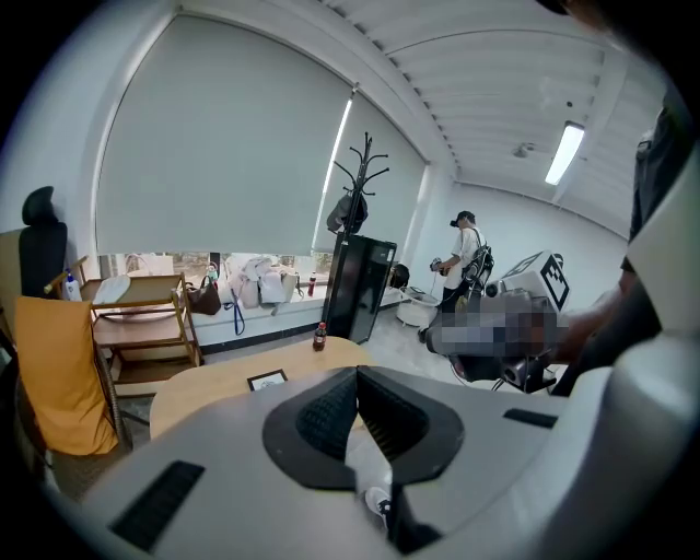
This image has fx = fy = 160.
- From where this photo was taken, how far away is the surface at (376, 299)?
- about 61 inches
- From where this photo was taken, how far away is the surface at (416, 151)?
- about 77 inches
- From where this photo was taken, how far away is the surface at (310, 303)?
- about 60 inches
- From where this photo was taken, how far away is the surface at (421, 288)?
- about 123 inches
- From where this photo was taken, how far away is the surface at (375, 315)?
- about 65 inches
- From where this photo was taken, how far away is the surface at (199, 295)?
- about 33 inches
